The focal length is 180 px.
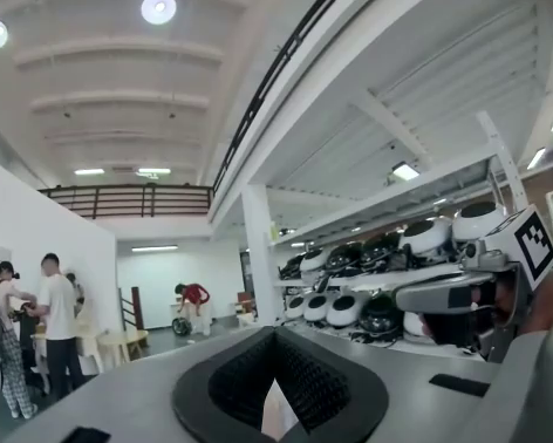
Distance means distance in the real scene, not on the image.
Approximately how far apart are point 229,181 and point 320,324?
7.271ft

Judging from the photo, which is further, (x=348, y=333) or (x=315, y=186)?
(x=315, y=186)

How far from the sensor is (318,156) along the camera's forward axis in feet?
7.51

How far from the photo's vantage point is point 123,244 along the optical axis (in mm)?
3891

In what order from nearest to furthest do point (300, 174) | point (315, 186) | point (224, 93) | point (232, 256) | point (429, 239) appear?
point (429, 239) → point (300, 174) → point (315, 186) → point (224, 93) → point (232, 256)

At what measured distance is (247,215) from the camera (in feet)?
7.20

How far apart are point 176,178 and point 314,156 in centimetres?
671.3

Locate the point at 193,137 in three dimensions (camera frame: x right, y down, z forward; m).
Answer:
(-2.942, -3.089, 5.832)

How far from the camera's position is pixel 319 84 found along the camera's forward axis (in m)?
1.08

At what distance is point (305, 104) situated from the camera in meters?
1.23

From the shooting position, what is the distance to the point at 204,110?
495.6cm

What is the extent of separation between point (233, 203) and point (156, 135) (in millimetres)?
4960

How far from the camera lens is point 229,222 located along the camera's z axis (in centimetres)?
351.5

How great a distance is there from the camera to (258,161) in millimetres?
1899

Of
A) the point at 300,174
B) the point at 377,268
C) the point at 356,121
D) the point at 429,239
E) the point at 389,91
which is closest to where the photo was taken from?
the point at 429,239

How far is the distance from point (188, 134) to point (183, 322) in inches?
236.29

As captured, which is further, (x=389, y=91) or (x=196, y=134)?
(x=196, y=134)

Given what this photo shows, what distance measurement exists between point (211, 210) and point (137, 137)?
4.41 m

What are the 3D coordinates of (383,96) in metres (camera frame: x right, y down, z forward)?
(0.998, -1.187, 1.365)

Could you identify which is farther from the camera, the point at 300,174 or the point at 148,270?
the point at 148,270

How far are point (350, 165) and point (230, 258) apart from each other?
4274 millimetres

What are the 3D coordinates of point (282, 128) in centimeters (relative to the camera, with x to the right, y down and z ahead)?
(6.0, -82.1, 148.7)

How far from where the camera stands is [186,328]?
3539mm
